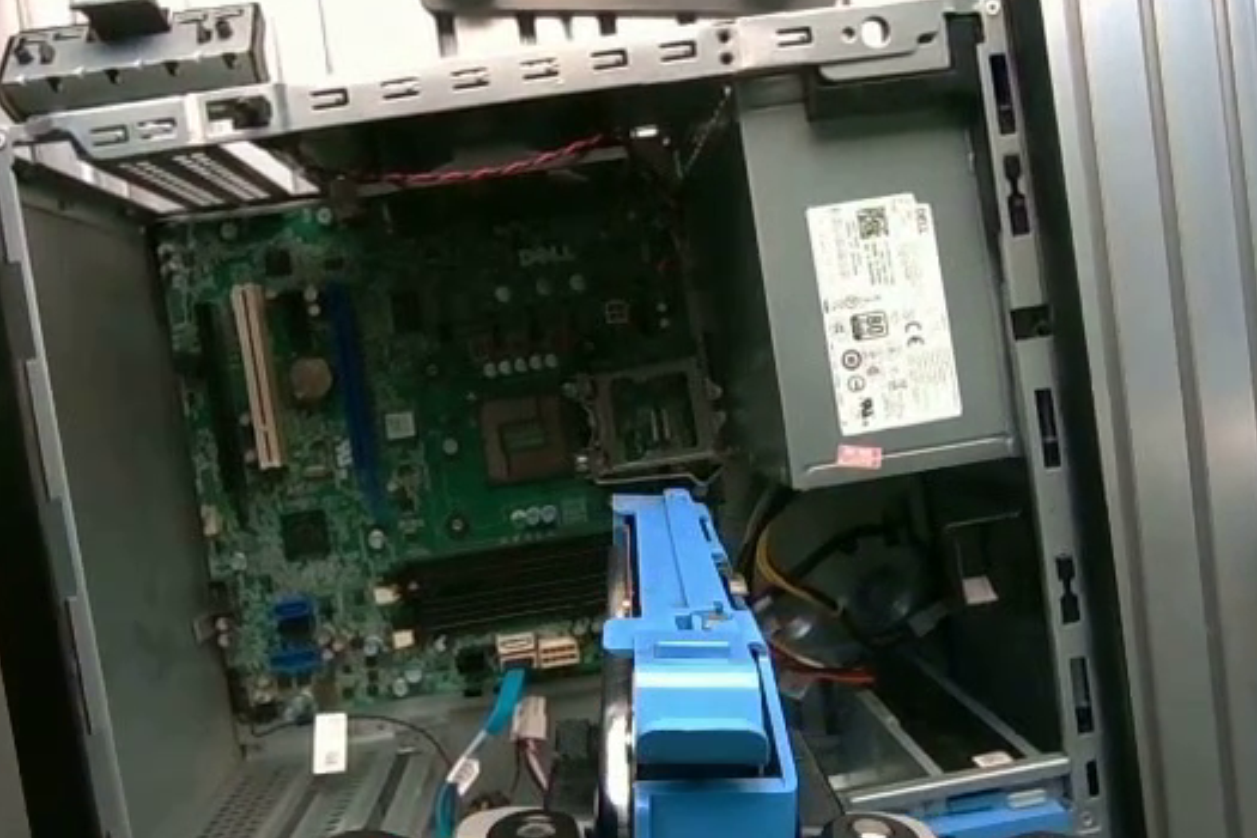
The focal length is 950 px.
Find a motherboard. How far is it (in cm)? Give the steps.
Location: (427, 372)
Endpoints: (195, 474), (713, 406)
Apparent size = sqrt((713 - 195)^2 + (474 - 406)^2) = 522 px
Physical size: about 24.7 cm
Depth = focal length * physical size / apparent size = 950 * 24.7 / 522 = 45.0 cm
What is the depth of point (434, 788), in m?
0.410
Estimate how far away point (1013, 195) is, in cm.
31.3
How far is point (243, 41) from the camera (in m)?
0.331
